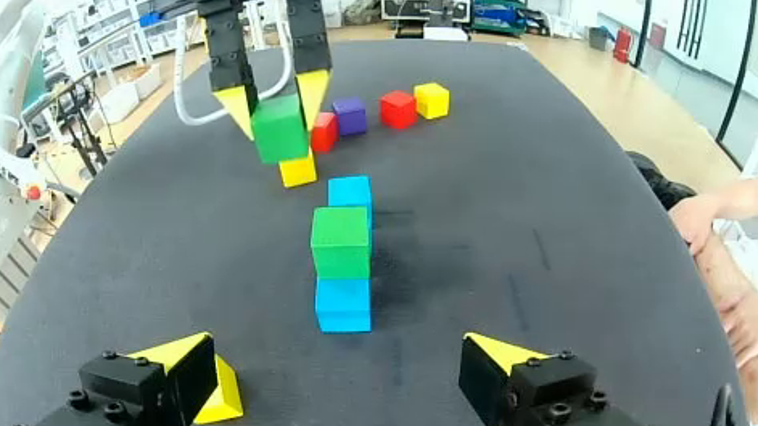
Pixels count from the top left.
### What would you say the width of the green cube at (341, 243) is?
Just about 1.2 inches.

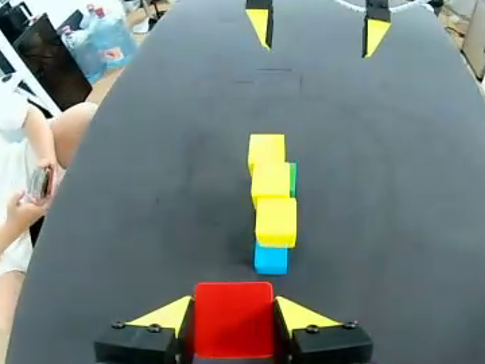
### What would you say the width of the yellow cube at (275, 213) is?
Just about 1.2 inches.

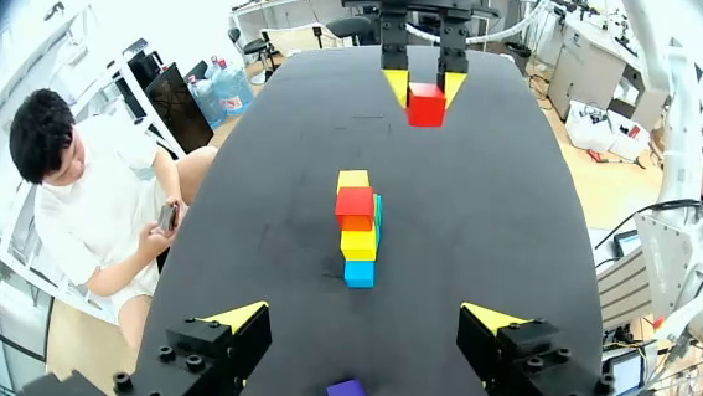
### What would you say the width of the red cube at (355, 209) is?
Just about 1.3 inches.

